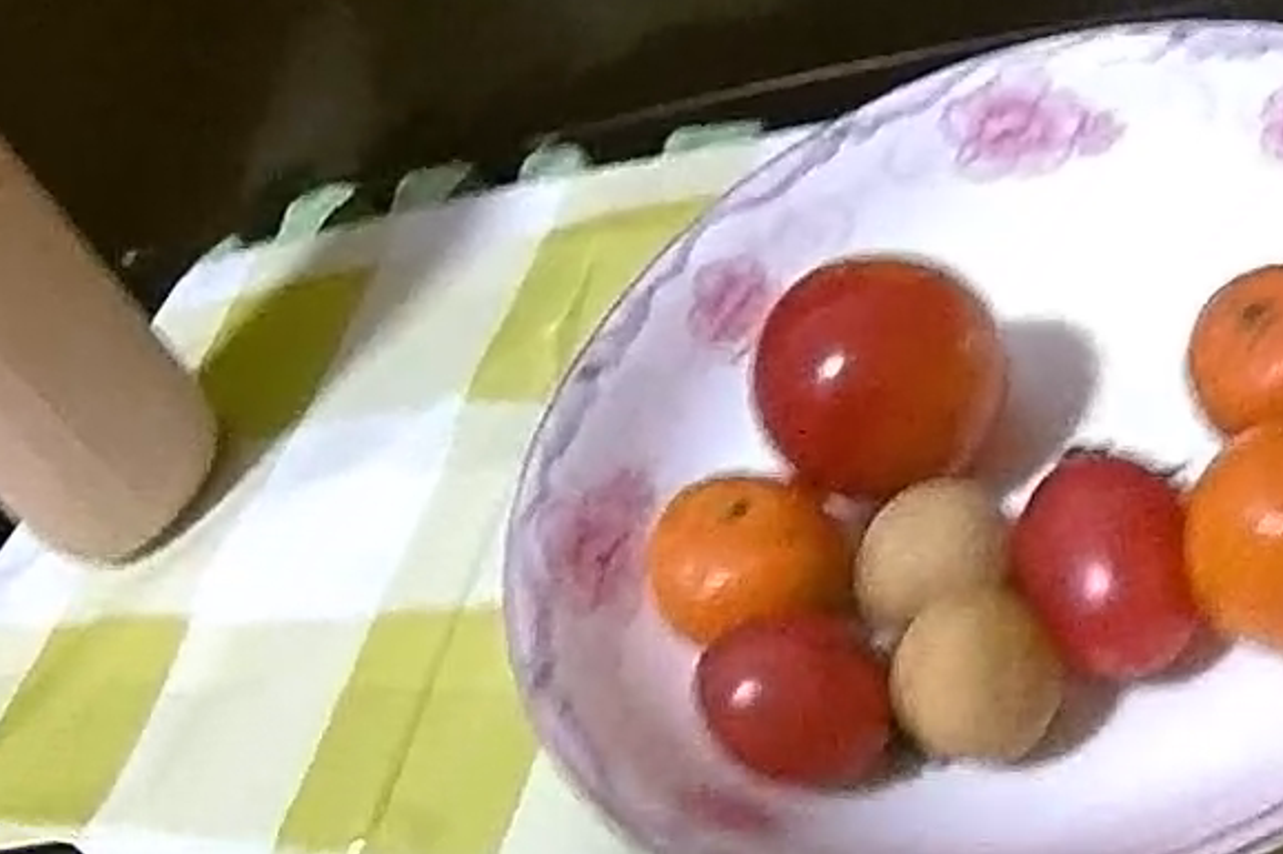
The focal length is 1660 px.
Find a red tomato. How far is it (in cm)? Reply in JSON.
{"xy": [871, 358], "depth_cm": 26.3}
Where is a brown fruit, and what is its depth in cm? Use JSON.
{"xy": [968, 668], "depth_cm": 23.5}
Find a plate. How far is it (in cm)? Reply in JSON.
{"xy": [1093, 178], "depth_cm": 30.9}
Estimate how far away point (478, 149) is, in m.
0.446
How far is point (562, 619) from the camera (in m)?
0.271
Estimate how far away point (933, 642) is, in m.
0.237
